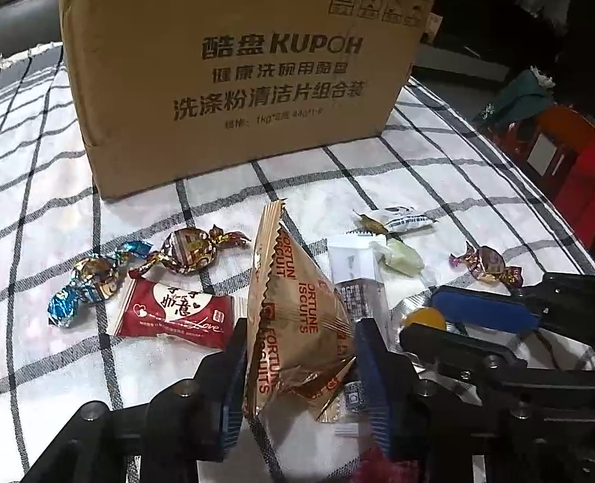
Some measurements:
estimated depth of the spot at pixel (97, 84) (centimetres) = 12
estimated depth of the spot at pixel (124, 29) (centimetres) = 11
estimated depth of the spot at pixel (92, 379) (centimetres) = 12
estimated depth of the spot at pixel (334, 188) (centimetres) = 22
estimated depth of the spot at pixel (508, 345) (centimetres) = 16
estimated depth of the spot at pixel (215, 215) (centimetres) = 19
